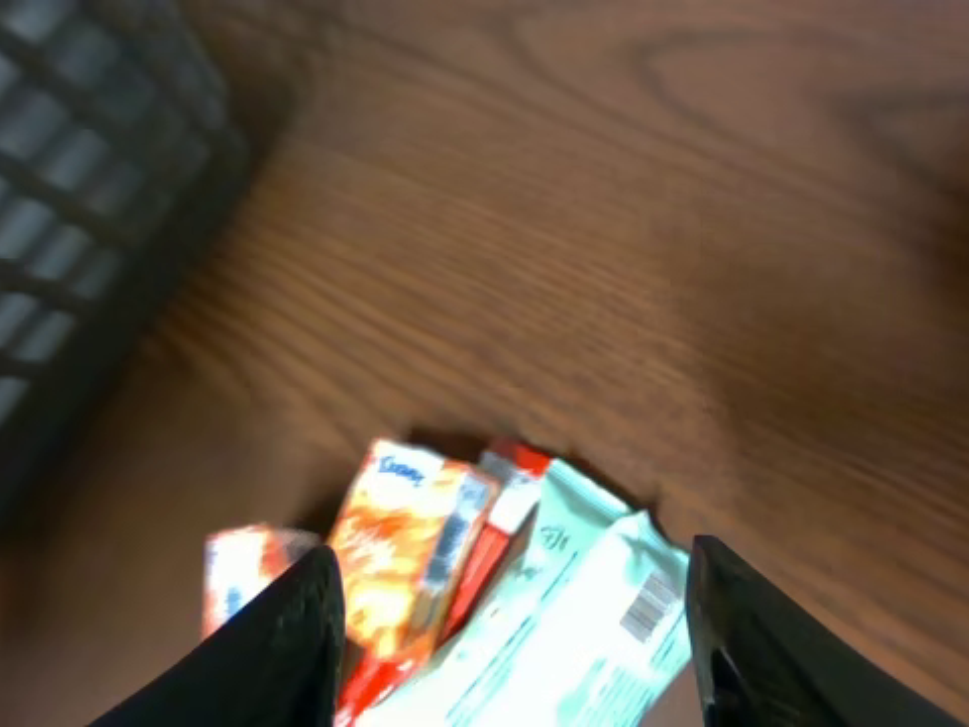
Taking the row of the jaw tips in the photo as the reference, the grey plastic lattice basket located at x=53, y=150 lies above it.
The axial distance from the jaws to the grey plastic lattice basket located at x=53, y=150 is 198 millimetres.
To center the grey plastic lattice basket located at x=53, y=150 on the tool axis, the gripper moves 181 millimetres to the left and 40 millimetres up.
